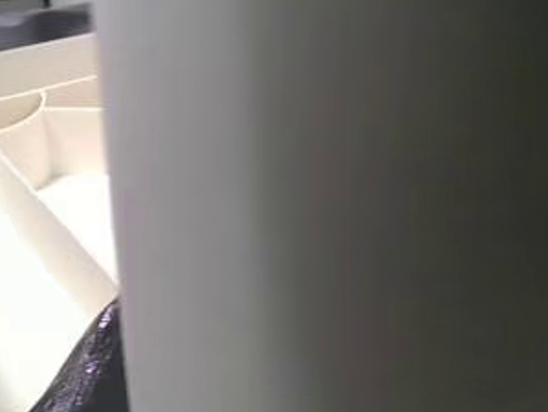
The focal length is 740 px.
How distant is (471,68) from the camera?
46 mm

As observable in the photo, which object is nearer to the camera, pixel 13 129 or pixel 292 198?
pixel 292 198

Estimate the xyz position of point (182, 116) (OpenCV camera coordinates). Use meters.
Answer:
(-0.007, -0.006, 0.053)

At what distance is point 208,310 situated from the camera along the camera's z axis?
58 millimetres

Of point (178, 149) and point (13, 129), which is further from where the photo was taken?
point (13, 129)

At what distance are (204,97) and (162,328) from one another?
0.070 ft

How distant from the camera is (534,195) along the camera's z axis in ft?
0.161

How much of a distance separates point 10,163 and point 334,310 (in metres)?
0.279

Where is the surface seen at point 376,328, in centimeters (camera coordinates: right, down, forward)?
(0.8, 0.9, 5.5)

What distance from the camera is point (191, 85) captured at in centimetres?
5.1

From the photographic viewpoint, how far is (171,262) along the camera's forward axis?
58mm

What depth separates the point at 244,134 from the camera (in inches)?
2.00

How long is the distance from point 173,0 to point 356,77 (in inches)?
0.54

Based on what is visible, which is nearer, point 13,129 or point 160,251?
point 160,251

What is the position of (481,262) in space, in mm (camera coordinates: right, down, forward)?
(14, 4, 51)

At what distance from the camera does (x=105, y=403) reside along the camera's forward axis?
71 millimetres

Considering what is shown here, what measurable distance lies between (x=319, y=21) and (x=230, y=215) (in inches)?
0.60

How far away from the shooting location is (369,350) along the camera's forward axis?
0.055 meters

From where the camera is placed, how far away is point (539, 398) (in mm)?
56

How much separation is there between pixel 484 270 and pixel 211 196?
0.020m
